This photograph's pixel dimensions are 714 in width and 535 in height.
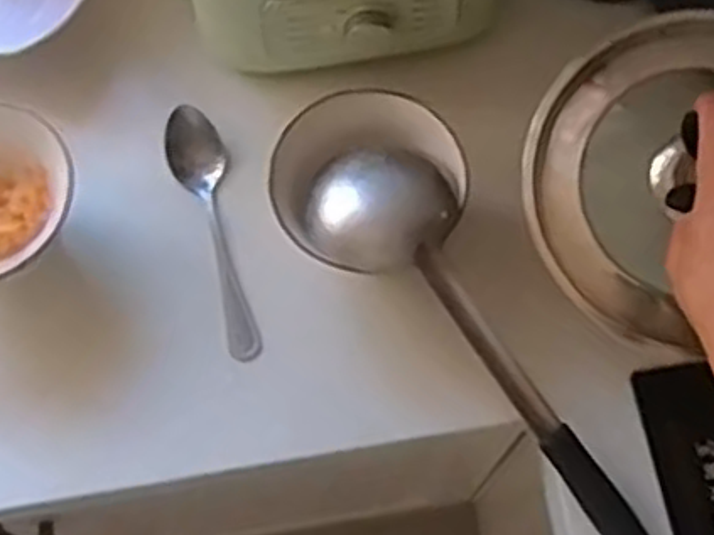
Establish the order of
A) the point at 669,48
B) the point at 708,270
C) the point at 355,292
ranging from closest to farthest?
the point at 708,270 → the point at 669,48 → the point at 355,292

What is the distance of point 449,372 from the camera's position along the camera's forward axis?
0.639 m

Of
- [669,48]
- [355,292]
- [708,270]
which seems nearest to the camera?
[708,270]

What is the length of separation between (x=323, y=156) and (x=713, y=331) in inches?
10.68

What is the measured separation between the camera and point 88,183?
26.46 inches

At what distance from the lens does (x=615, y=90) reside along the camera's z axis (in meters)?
0.595

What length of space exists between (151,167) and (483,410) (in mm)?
276

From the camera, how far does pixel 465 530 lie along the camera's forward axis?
135.5 centimetres

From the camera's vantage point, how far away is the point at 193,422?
635 mm

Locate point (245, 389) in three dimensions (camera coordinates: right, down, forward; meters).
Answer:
(-0.070, 0.076, 0.639)

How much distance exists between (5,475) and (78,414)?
54 mm

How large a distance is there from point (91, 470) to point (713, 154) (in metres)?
0.408

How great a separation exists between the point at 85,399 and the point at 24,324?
61 mm

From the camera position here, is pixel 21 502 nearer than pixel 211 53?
Yes

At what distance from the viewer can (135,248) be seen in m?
0.667

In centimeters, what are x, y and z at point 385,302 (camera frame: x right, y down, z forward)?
(1.9, 2.3, 64.9)

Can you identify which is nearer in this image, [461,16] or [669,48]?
[669,48]

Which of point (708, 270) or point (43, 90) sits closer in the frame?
point (708, 270)

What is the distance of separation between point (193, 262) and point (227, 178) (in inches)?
2.56

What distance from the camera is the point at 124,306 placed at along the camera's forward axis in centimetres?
65.6

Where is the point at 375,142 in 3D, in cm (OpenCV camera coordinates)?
(1.2, -7.8, 61.8)

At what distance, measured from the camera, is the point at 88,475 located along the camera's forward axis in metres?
0.625

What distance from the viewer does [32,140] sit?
2.095ft
